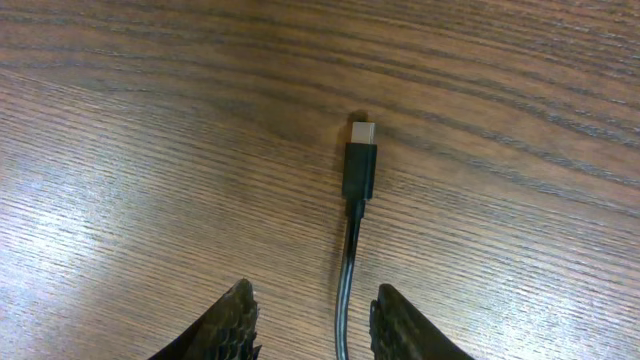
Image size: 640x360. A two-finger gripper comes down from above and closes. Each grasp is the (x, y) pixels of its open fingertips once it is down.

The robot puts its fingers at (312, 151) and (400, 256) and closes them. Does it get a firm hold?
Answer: No

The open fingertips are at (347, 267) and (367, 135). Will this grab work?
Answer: No

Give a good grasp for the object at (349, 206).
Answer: [[287, 184], [435, 183]]

